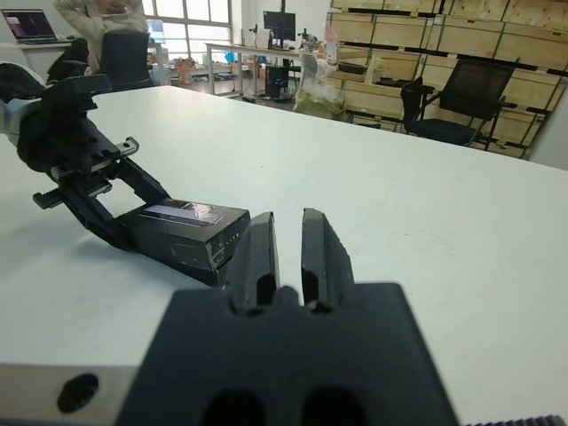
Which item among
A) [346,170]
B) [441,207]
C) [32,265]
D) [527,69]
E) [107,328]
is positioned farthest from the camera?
[527,69]

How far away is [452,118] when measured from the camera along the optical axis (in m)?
2.275

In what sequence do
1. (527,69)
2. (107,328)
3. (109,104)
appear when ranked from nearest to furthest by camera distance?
1. (107,328)
2. (109,104)
3. (527,69)

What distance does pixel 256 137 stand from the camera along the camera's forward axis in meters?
0.528

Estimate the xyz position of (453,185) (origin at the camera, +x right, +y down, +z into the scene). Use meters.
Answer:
(0.248, -0.066, 0.406)

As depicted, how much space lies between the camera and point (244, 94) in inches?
150.34

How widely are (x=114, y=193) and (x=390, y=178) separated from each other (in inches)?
14.89

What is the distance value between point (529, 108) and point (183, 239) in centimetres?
283.6

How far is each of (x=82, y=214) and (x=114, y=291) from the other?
7.7 cm

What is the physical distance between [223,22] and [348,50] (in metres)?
2.792

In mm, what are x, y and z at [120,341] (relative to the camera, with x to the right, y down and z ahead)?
(-111, 73, 168)

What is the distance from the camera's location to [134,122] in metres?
0.545

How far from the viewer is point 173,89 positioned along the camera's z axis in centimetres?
88.2

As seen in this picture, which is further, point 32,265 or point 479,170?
point 479,170

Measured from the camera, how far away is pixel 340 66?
8.814 feet

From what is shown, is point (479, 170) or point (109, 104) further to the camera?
point (109, 104)

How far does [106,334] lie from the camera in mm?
171

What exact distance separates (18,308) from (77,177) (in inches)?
4.40

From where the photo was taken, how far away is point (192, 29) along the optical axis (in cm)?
387.2

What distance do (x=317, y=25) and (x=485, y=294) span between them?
4078 mm

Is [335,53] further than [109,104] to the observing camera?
Yes

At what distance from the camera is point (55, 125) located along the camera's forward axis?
8.36 inches

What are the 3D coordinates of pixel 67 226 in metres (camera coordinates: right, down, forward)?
(-0.222, -0.001, 0.256)
